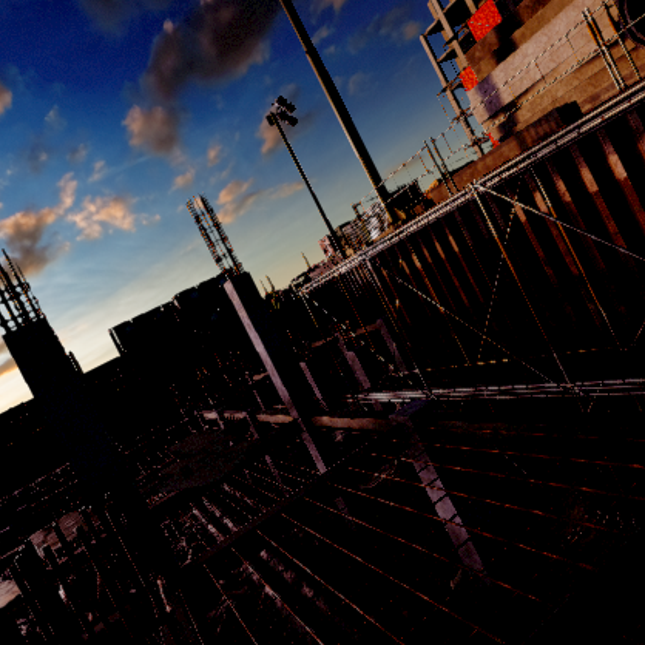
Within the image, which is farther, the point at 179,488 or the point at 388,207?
the point at 388,207

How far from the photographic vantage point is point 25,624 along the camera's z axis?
755 inches

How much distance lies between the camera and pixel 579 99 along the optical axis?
40.3ft

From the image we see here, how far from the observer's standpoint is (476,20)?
59.8 meters

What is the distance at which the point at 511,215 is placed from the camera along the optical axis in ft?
35.0

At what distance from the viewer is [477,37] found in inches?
2383

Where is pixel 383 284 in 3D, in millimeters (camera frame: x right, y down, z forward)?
(1747, -1104, 15401)

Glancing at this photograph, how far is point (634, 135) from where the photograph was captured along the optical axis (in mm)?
8498

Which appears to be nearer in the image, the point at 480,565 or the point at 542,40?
the point at 480,565

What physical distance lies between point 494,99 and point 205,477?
39.8 ft

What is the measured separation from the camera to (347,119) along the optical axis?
14.7m

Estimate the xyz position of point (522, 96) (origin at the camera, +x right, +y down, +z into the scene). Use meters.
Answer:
(4.88, -5.62, 13.30)

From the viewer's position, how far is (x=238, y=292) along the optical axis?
42.4 ft

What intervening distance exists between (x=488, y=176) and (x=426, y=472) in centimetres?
519

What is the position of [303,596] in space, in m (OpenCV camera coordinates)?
(-0.41, 5.28, 9.32)

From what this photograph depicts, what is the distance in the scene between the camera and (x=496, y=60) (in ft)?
45.2

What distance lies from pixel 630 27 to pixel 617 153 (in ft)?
6.02

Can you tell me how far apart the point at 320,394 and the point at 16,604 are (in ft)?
52.9

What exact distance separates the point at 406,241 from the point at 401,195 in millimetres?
15527

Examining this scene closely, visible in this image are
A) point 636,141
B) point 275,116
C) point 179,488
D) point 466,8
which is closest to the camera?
point 636,141

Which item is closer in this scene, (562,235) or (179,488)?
(562,235)

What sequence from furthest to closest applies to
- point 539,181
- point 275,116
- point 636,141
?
point 275,116
point 539,181
point 636,141

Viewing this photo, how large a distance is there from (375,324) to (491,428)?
799 inches
